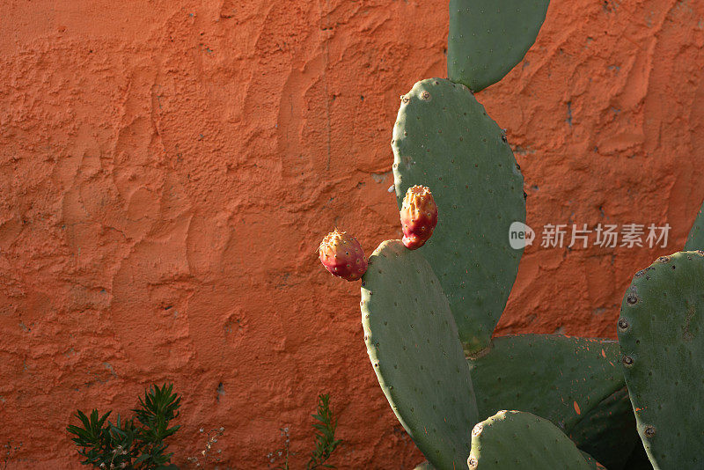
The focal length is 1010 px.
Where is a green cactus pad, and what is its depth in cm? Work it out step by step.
Pixel: (463, 200)
Edge pixels: (436, 78), (487, 342)
Size in pixels = sqrt((487 - 436)**2 + (342 - 78)**2) = 269 px
Actual size ~ 35.8 cm
Depth = focal length * actual size / size in pixels = 1010 * 35.8 / 269 = 134.4 cm
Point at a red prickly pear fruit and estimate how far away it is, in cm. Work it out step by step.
Pixel: (418, 216)
Edge pixels: (414, 249), (421, 186)
Size in pixels = sqrt((421 - 414)**2 + (249 - 186)**2) = 63 px
Actual size ~ 6.9 cm
Depth = focal length * actual size / size in pixels = 1010 * 6.9 / 63 = 110.6 cm
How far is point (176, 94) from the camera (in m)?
1.647
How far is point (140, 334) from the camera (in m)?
1.691
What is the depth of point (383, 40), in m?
1.701
